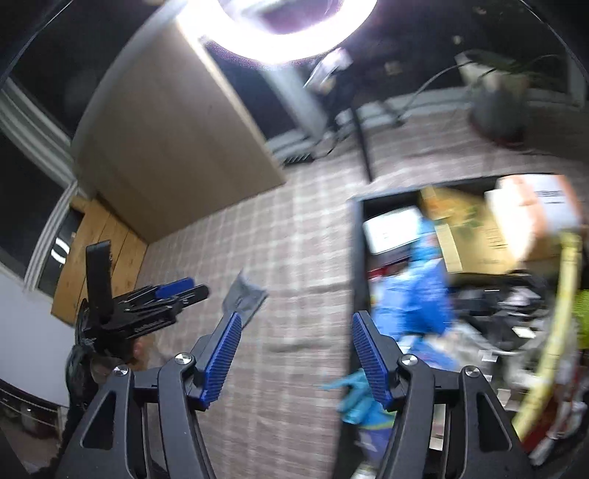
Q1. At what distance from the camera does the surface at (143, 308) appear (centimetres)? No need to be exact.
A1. 20

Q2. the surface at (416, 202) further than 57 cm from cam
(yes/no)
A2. No.

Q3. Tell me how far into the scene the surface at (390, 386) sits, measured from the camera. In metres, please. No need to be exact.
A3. 0.06

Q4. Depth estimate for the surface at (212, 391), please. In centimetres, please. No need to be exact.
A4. 7

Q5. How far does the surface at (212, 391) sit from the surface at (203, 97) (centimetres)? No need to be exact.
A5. 44

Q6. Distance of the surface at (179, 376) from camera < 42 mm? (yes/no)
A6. No.

